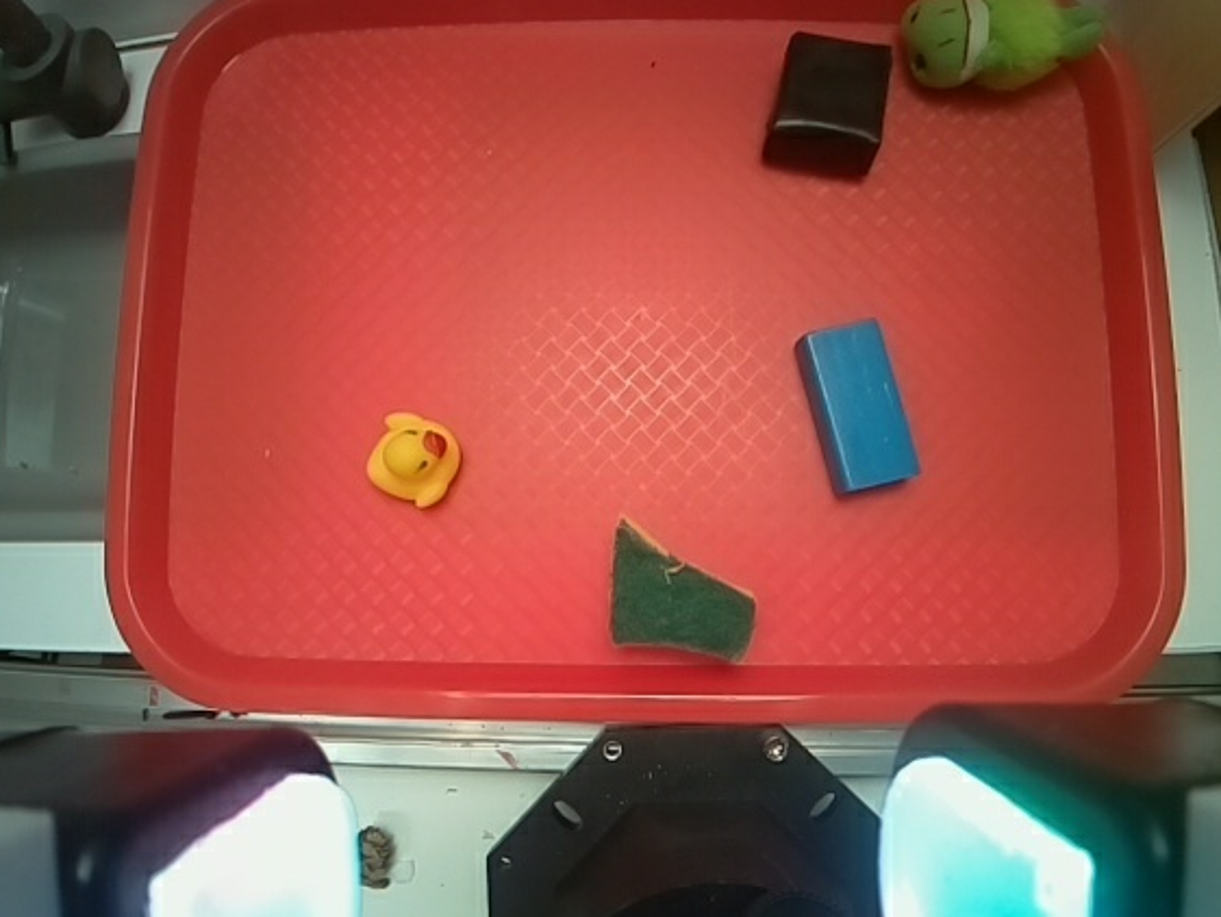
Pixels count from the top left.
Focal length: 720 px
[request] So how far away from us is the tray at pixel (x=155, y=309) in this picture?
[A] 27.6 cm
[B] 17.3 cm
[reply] A
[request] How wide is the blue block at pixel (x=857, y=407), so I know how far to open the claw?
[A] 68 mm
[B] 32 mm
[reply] B
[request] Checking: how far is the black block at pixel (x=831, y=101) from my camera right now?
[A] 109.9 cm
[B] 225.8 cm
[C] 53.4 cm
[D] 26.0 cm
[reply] D
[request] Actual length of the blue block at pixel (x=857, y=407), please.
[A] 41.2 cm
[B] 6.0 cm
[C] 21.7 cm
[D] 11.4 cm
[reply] B
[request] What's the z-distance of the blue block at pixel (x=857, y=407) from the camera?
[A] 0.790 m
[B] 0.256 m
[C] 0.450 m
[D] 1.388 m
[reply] B
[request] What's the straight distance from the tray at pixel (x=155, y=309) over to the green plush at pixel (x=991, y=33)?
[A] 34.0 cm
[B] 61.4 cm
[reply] A
